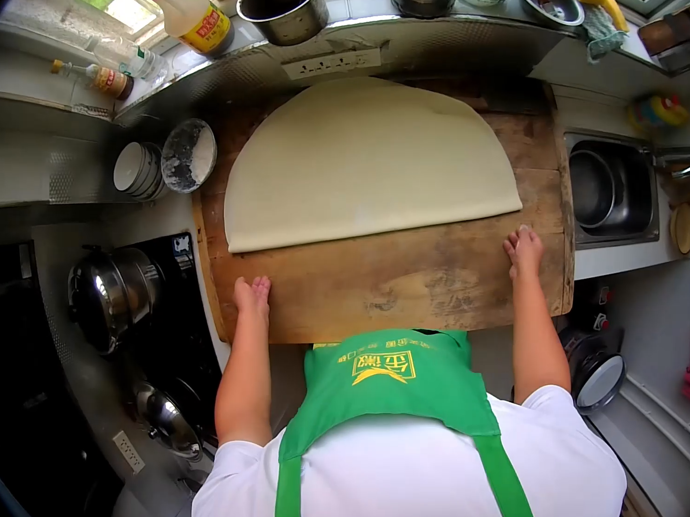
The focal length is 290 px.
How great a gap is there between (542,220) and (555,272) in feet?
0.46

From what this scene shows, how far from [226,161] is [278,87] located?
225 millimetres

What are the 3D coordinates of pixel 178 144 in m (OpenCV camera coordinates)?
(-0.459, -0.306, 0.638)

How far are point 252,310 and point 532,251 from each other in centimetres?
56.6

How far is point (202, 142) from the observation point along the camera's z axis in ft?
2.01

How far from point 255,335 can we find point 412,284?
1.171ft

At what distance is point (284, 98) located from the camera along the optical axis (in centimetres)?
60.1

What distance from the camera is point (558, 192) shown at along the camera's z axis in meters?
0.53

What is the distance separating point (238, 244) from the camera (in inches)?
26.51

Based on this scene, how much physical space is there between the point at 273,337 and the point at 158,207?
1.872 feet

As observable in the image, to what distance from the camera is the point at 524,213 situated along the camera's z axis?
55.8cm

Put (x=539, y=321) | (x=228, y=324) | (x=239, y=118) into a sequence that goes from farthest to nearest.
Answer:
1. (x=228, y=324)
2. (x=239, y=118)
3. (x=539, y=321)

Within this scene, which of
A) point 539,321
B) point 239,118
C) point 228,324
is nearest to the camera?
point 539,321

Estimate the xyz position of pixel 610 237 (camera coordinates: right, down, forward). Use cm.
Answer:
(83.6, -6.5, 61.0)

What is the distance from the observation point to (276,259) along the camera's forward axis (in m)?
0.67

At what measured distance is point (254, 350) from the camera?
0.48m

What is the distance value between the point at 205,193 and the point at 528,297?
2.555 ft

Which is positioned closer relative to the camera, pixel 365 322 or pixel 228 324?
pixel 365 322

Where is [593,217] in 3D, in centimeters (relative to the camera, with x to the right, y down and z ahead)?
(80.7, -13.3, 66.6)

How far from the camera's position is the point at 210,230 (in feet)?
2.28

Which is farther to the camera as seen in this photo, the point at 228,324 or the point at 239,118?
the point at 228,324

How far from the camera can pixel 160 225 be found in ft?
2.55
